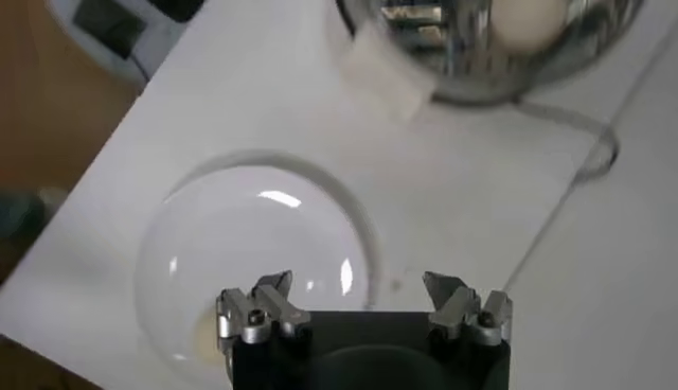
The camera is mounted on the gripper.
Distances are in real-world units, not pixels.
The direct distance between the spot at (174, 187) and the spot at (529, 297) works out to 21.9 inches.
Between the spot at (213, 288) and the spot at (303, 319), the distance is 15.0 inches.
Between the spot at (213, 288) and the spot at (303, 319), the more distant from the lens is the spot at (213, 288).
